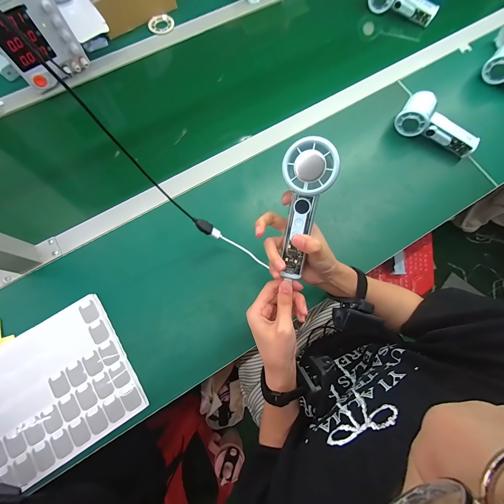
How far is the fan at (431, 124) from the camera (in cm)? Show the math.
Edges: (410, 96), (469, 155)
Physical span ≈ 15.6 cm
Apparent span = sqrt((469 - 410)^2 + (155 - 96)^2) = 83 px
Focal length ≈ 250 px
Distance = focal length * physical span / apparent span = 250 * 15.6 / 83 = 47.0 cm
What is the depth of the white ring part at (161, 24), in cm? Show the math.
Edges: (147, 24), (175, 24)
Physical span ≈ 6.3 cm
Apparent span = 175 - 147 = 28 px
Distance = focal length * physical span / apparent span = 250 * 6.3 / 28 = 56.2 cm
